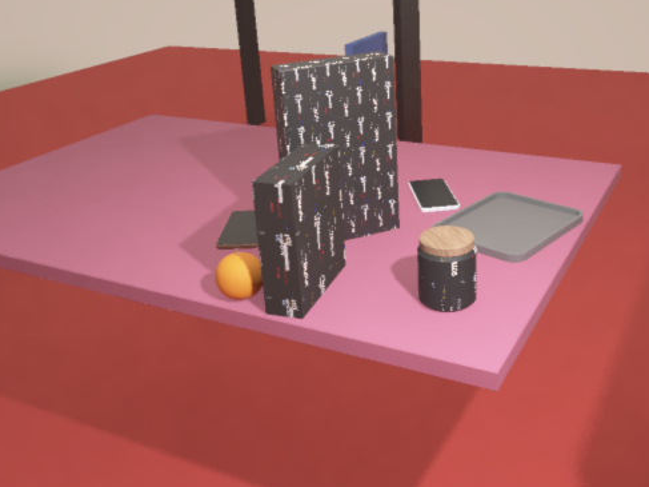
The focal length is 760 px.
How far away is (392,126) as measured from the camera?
1.280 metres

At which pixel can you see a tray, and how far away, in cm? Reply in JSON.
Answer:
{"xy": [513, 224], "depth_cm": 133.4}

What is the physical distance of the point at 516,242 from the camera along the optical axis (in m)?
1.269

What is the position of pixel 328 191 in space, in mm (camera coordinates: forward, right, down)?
(1141, 6, -78)

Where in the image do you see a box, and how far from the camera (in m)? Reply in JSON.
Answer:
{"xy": [300, 228], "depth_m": 1.058}

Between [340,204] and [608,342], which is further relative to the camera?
[608,342]

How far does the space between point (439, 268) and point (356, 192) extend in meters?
0.296

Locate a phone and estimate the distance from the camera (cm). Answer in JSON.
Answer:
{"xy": [239, 231], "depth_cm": 138.0}

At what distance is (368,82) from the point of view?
123.4cm

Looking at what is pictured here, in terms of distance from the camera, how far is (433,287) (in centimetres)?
107.0

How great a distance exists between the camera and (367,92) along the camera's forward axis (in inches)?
48.83

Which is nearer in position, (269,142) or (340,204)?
(340,204)

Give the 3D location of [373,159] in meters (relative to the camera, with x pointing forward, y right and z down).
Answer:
(1.291, 0.084, -0.143)

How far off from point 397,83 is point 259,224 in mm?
1988

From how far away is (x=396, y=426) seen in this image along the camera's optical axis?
1908 millimetres

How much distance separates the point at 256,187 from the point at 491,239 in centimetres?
45.5

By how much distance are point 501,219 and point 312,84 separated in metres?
0.427

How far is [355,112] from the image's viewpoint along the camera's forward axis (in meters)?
1.246

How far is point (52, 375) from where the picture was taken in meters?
2.240
